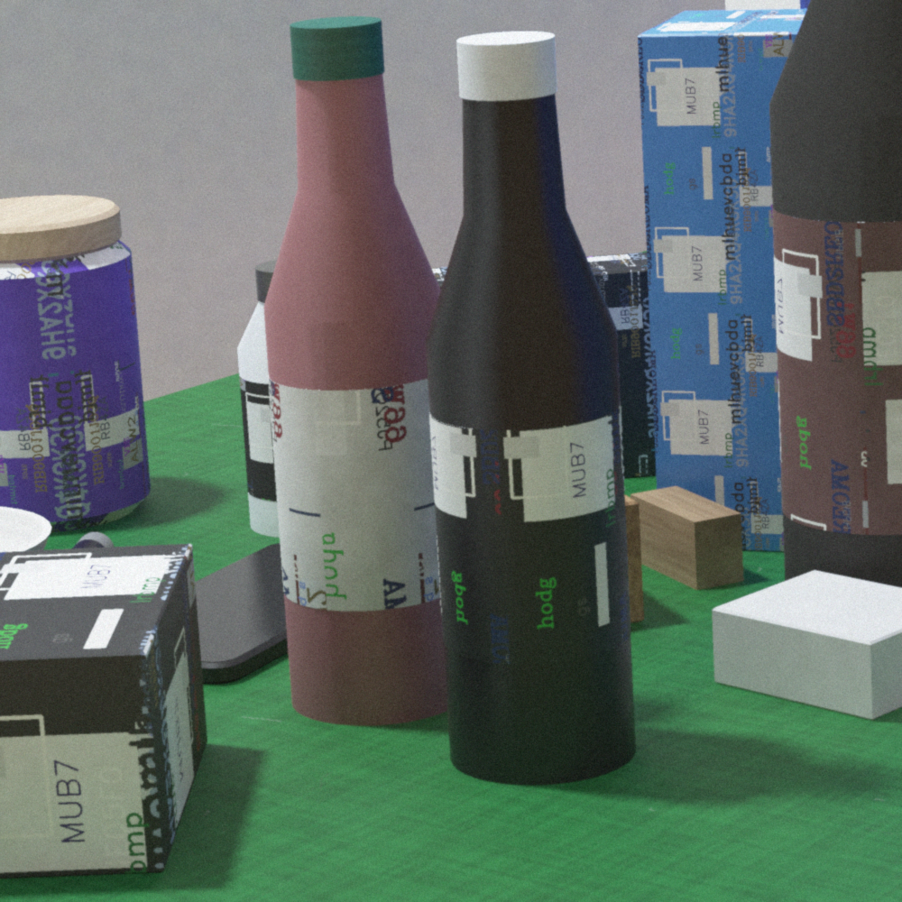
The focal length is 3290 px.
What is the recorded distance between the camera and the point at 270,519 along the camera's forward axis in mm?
1332

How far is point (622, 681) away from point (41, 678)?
7.50 inches

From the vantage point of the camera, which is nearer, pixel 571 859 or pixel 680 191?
pixel 571 859

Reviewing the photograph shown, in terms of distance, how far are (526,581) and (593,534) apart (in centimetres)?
2.6

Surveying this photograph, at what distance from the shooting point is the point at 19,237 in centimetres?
132.6

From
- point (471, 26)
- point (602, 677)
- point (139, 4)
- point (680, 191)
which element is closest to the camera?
point (602, 677)

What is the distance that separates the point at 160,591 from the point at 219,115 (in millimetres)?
926

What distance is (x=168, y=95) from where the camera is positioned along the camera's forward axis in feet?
6.167

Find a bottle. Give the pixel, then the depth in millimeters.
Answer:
(353, 402), 1070 millimeters

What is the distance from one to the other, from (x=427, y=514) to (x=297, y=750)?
8.9 cm

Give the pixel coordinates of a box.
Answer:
(815, 644)

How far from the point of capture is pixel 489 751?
3.397ft

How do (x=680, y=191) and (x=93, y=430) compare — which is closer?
(x=680, y=191)

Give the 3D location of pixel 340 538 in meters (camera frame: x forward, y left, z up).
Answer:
(1.083, 0.036, -0.029)

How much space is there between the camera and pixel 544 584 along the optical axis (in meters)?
1.016

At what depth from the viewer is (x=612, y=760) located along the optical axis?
40.95 inches

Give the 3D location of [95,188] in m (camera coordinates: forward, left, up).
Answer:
(1.844, 0.199, 0.147)

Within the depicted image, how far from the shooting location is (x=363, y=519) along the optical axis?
3.543 feet

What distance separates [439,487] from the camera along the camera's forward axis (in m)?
1.028
